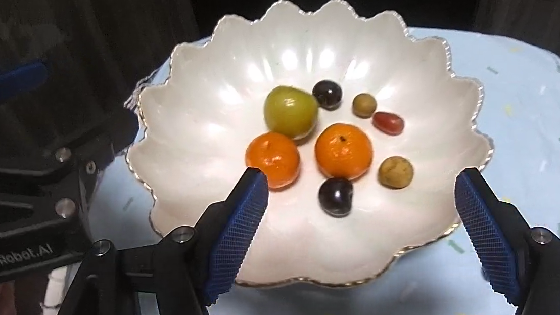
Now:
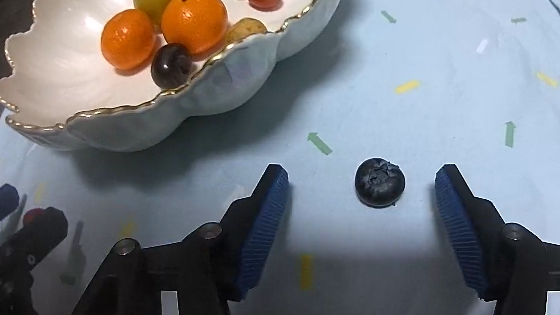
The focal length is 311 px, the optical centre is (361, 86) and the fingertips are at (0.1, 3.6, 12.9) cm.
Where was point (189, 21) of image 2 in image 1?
[348, 158]
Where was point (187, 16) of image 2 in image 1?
[345, 154]
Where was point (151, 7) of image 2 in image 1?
[289, 130]
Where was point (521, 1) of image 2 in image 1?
out of view
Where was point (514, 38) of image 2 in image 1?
out of view
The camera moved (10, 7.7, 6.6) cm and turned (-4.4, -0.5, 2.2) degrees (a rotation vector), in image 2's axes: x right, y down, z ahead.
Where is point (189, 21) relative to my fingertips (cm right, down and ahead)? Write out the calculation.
Match in image 1: (348, 158)
Lens distortion: too large to triangulate
Estimated depth ~ 16.5 cm
Right of the camera ~ -10.4 cm
Down from the camera ~ -4.0 cm
From the fingertips = (right, down, depth) - fingertips = (-10.4, -4.0, 16.5) - (0.1, 3.6, 12.9) = (-10.5, -7.6, 3.6) cm
Would the fingertips close on that exact spot? no
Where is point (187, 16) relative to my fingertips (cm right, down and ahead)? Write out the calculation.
Match in image 1: (345, 154)
Lens distortion: too large to triangulate
Estimated depth ~ 16.5 cm
Right of the camera ~ -10.6 cm
Down from the camera ~ -4.3 cm
From the fingertips = (right, down, depth) - fingertips = (-10.6, -4.3, 16.5) - (0.1, 3.6, 12.9) = (-10.7, -7.9, 3.6) cm
Would the fingertips close on that exact spot? no
